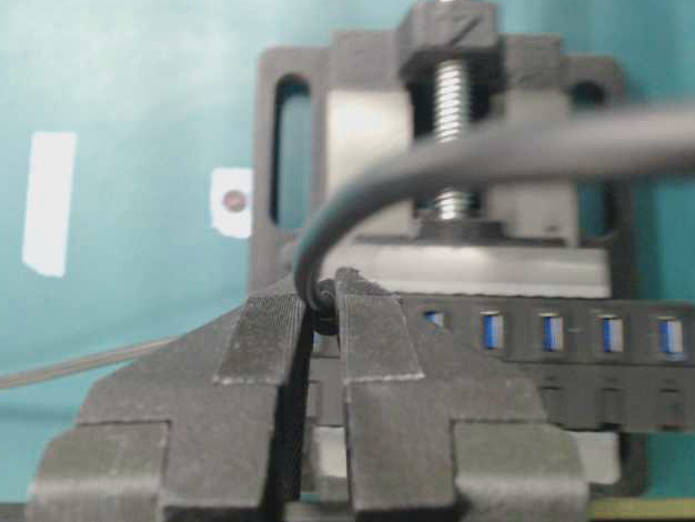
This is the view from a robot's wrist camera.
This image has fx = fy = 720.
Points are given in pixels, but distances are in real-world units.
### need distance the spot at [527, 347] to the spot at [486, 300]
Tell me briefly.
Looks like 21 mm.

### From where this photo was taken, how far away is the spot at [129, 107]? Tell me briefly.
That's 315 mm.

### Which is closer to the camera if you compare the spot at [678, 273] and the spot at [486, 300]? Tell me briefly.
It's the spot at [486, 300].

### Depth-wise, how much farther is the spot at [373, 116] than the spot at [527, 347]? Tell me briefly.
Depth difference is 42 mm.

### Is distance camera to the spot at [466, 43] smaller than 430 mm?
yep

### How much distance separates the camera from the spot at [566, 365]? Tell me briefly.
I'd say 244 mm.

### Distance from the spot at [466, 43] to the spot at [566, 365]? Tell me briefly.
~123 mm

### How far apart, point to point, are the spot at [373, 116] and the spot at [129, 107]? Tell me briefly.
approx 110 mm

